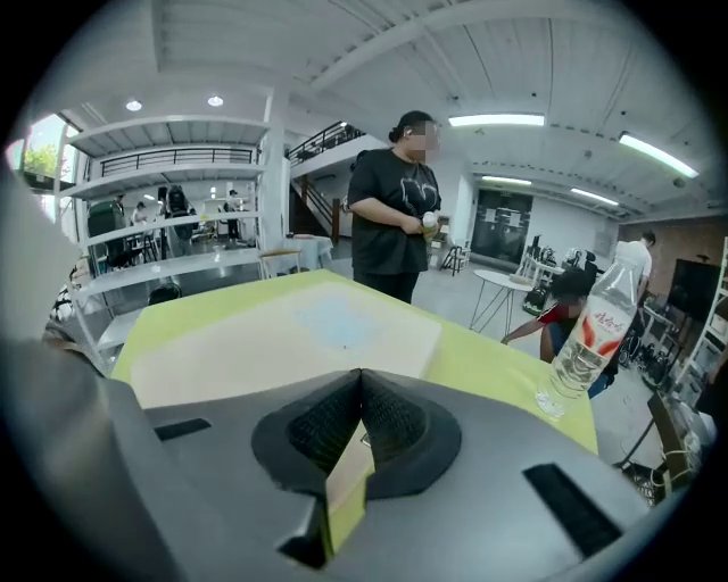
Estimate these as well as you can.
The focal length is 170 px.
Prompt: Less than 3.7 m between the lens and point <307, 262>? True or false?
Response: true

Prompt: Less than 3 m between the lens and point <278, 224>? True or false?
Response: true

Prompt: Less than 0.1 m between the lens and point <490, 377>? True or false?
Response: false

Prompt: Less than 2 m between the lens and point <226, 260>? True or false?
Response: true

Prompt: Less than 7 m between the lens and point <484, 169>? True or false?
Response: true

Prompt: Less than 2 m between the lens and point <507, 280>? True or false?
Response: true

